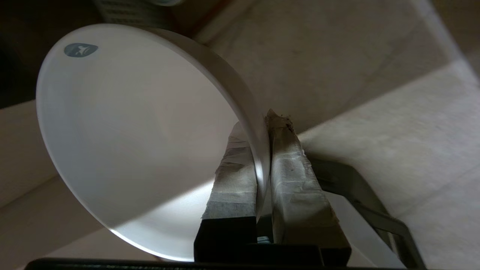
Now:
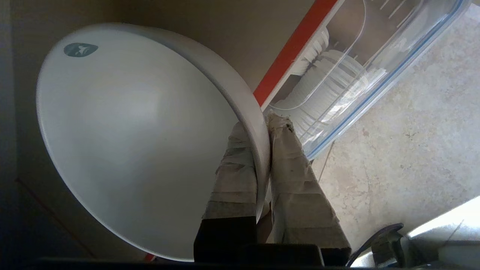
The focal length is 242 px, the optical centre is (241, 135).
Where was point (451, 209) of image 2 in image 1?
[309, 129]
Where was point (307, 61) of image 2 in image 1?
out of view
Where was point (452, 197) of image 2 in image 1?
[312, 118]
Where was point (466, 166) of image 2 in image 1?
[329, 91]
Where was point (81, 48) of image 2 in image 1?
on the gripper
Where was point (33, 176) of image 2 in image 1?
out of view
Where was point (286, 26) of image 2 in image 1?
out of view
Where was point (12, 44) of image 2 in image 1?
out of view
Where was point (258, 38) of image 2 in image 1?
out of view
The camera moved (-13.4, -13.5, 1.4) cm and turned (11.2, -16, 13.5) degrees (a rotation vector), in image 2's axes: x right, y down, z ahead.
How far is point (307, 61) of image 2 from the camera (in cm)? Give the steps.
Same point in image 1: out of view, so can't triangulate
Estimated depth ~ 34.3 cm
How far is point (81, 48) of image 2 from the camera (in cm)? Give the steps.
Same point in image 1: it moves with the camera, so can't triangulate
Estimated depth ~ 11.7 cm
